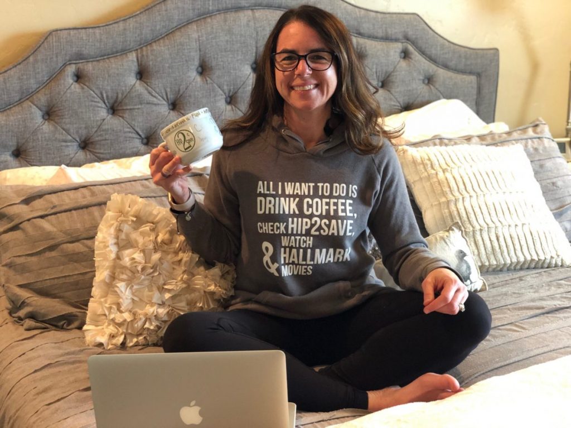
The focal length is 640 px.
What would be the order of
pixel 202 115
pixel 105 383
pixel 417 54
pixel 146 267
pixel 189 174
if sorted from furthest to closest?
pixel 417 54 → pixel 189 174 → pixel 146 267 → pixel 202 115 → pixel 105 383

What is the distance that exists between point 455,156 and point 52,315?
1.18m

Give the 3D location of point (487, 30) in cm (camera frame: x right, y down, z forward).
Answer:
(84, -76, 266)

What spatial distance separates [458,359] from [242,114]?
44.9 inches

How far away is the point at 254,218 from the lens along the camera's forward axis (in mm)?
1445

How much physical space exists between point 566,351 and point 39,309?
1181 millimetres

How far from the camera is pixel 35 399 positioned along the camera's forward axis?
124cm

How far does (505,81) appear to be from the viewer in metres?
2.76

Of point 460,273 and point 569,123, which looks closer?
point 460,273

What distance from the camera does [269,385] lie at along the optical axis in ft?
3.21

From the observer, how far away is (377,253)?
1.75 metres

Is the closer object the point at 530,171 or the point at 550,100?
the point at 530,171

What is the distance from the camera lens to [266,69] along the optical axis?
1.49 m

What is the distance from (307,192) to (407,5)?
4.37 feet

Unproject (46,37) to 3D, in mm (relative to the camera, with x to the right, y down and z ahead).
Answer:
(-691, -509, 1854)

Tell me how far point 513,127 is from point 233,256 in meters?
1.77

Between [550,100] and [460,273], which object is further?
[550,100]

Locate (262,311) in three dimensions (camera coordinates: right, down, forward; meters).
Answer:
(-0.05, 0.22, 1.44)

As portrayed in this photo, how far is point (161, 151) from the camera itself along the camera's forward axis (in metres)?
1.28

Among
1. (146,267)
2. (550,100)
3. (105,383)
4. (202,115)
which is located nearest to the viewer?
(105,383)

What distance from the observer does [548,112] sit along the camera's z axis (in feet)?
9.41

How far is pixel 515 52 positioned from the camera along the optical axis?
8.98 feet

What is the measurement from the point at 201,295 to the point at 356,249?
1.22 ft
